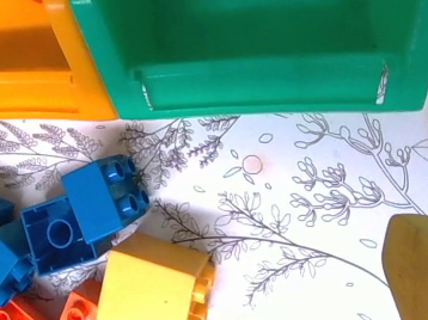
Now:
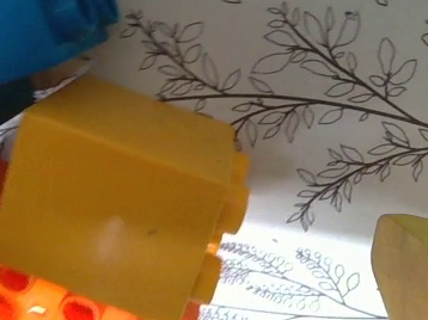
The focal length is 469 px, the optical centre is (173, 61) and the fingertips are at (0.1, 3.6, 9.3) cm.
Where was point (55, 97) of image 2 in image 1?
[122, 243]
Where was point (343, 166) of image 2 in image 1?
[265, 272]
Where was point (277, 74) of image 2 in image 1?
[226, 225]
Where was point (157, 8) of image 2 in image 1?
[167, 197]
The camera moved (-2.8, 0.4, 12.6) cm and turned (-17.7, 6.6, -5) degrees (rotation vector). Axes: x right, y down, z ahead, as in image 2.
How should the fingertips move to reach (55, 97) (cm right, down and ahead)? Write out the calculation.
Same point in image 1: (122, 243)
Lens distortion: small
With the camera's turn undone = (122, 243) rotated by (17.7, -6.6, 5) degrees = (62, 85)
Parallax in y = 85 - 97 = -12 px
Pixels from centre = 85 - 61 = 24 px
Depth = (focal length * move down - pixels from centre * move ahead) / parallax = (469 * 0.4 - 24 * 12.6) / (-12) = (187.6 - 302.4) / (-12) = -114.8 / (-12) = 9.6 cm
Right of the camera = (x - centre x) * depth / focal length = (55 - 173) * 9.6 / 469 = -2.4 cm
Down from the camera = (y - centre y) * depth / focal length = (97 - 61) * 9.6 / 469 = 0.7 cm
From the fingertips = (right, down, depth) - fingertips = (-2.4, 0.7, 9.6) - (0.1, 3.6, 9.3) = (-2.5, -2.9, 0.3) cm
Is that point where the fingertips would close? no
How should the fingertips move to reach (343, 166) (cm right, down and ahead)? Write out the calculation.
Same point in image 1: (265, 272)
Lens distortion: small
With the camera's turn undone = (265, 272) rotated by (17.7, -6.6, 5) degrees = (193, 117)
Parallax in x = 193 - 343 = -150 px
Pixels from centre = 193 - 173 = 20 px
Depth = (focal length * move right - pixels from centre * move ahead) / parallax = (469 * (-2.8) - 20 * 12.6) / (-150) = (-1313.2 - 252) / (-150) = -1565.2 / (-150) = 10.4 cm
Right of the camera = (x - centre x) * depth / focal length = (343 - 173) * 10.4 / 469 = 3.8 cm
Down from the camera = (y - centre y) * depth / focal length = (166 - 61) * 10.4 / 469 = 2.3 cm
From the fingertips = (right, down, depth) - fingertips = (3.8, 2.3, 10.4) - (0.1, 3.6, 9.3) = (3.7, -1.3, 1.1) cm
Is that point where the fingertips would close? maybe
